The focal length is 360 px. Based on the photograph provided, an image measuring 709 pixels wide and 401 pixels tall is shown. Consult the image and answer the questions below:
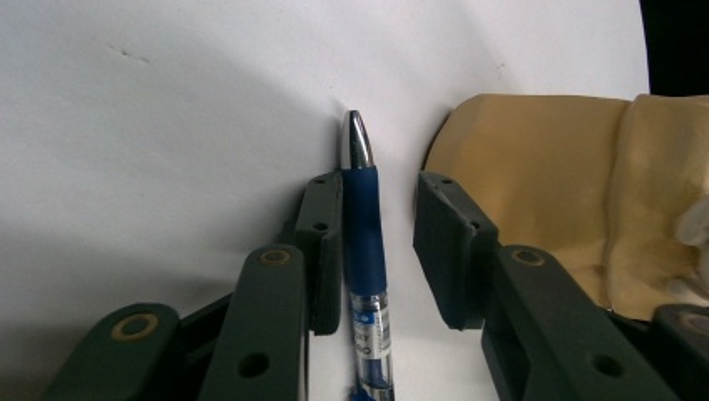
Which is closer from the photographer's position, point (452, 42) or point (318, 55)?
point (318, 55)

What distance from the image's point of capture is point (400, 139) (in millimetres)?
127

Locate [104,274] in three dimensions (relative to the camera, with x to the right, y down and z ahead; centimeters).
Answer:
(-4.8, 1.4, 6.9)

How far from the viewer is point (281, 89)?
0.302ft

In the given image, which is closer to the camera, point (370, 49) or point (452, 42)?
point (370, 49)

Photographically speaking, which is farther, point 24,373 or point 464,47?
point 464,47

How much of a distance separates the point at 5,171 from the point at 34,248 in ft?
0.044

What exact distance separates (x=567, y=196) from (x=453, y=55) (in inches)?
2.93

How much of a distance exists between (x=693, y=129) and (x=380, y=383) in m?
0.111

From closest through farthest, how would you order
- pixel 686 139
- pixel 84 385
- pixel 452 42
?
pixel 84 385, pixel 686 139, pixel 452 42

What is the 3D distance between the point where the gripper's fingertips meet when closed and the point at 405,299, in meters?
0.045

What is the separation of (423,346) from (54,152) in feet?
0.451

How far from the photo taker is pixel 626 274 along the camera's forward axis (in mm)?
96

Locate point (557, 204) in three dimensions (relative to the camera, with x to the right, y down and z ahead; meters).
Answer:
(0.058, 0.001, 0.103)

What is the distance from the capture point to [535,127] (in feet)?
0.373

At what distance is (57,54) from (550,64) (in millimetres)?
238

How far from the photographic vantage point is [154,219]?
7.4 centimetres

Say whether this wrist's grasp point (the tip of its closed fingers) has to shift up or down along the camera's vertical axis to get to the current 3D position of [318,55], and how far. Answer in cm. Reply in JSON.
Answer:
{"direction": "up", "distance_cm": 4.1}

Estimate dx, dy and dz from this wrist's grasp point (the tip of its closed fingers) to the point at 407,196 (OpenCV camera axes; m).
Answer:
(0.009, -0.004, 0.021)

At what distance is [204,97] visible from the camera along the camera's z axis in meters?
0.079

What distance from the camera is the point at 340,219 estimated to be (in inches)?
3.10

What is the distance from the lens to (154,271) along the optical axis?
7.5 cm

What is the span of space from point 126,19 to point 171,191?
33mm

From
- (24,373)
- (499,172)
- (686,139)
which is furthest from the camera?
(499,172)

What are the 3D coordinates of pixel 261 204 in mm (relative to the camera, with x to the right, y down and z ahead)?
(-23, 1, 91)

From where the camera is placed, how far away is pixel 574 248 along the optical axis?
101 mm

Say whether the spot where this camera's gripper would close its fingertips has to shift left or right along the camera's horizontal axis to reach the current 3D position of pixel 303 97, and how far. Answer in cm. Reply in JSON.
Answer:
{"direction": "left", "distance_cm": 2.3}
